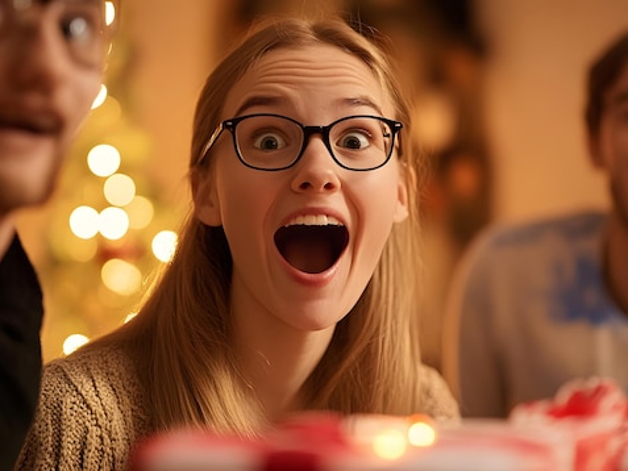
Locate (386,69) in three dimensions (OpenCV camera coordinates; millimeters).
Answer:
(80, -183, 1083)

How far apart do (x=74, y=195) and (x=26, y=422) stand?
224 centimetres

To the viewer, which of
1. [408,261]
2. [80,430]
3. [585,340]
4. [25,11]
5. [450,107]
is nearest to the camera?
[25,11]

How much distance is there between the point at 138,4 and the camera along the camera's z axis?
11.8 ft

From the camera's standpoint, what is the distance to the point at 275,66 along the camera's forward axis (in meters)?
0.98

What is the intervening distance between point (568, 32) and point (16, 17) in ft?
10.5

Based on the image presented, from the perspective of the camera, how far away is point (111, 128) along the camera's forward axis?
9.17 ft

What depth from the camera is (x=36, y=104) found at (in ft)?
1.77

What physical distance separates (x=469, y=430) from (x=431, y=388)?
674 millimetres

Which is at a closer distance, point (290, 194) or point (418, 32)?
point (290, 194)

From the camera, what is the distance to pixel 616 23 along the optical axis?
3435 millimetres

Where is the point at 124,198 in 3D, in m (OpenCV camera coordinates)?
(-0.54, -0.11, 2.82)

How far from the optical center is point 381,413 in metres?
1.09

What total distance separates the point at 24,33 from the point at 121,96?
2.37m

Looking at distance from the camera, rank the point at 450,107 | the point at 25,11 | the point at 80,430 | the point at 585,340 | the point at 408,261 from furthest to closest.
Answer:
the point at 450,107 > the point at 585,340 > the point at 408,261 > the point at 80,430 > the point at 25,11

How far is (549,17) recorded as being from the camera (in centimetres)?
350

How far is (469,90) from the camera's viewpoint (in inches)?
142

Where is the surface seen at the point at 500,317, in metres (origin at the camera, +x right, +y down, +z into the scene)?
(0.34, 0.15, 1.77)

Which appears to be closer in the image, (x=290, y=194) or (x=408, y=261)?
(x=290, y=194)

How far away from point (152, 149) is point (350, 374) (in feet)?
8.17

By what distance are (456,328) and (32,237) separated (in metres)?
1.97

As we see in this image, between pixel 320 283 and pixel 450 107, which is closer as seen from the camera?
pixel 320 283

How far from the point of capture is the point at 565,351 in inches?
67.6
